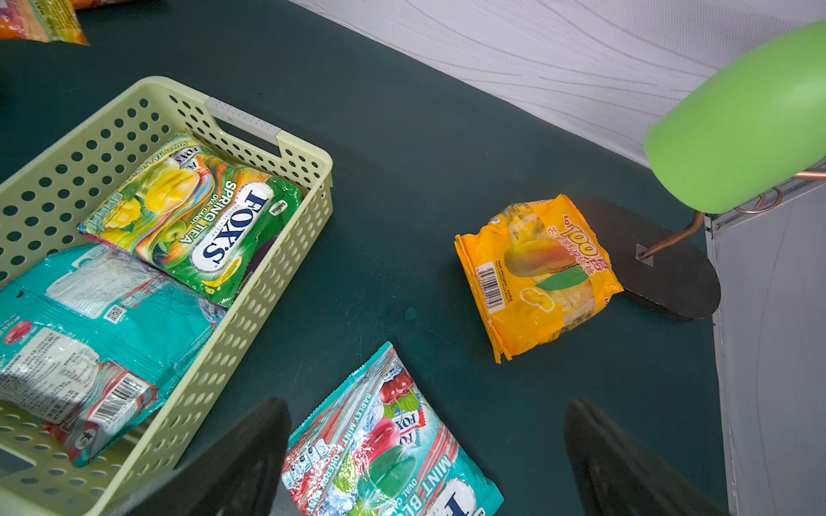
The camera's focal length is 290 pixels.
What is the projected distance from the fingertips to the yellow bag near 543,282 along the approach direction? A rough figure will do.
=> 8 in
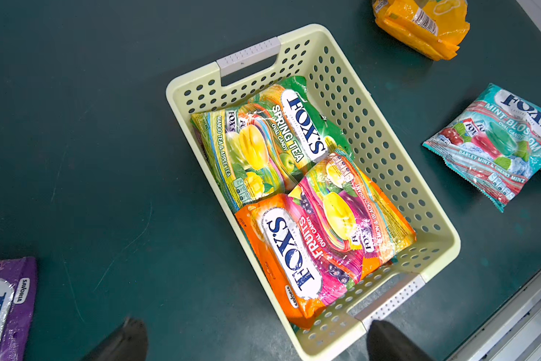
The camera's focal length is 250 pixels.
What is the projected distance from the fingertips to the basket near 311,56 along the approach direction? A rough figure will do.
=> 12 in
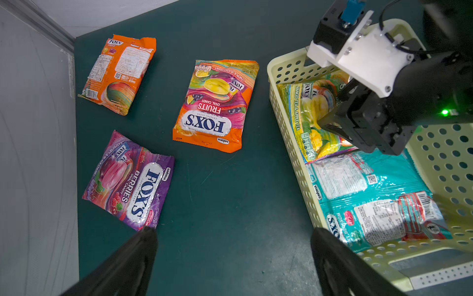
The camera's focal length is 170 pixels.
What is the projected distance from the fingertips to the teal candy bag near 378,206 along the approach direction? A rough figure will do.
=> 5 in
